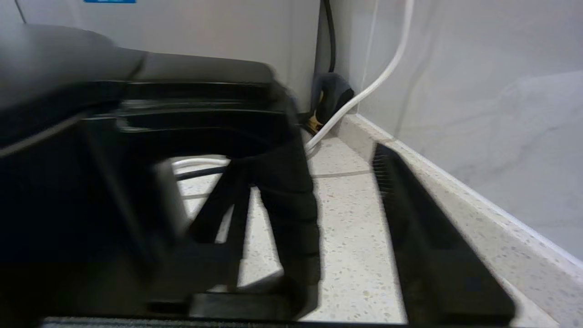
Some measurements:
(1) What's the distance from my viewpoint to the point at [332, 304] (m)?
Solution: around 0.235 metres
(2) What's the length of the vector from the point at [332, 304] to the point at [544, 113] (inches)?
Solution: around 8.6 inches
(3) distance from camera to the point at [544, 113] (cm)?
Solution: around 21.8 centimetres
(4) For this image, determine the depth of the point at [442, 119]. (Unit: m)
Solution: around 0.301 metres
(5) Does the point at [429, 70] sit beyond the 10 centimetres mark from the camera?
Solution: yes
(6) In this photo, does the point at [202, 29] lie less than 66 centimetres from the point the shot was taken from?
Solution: yes
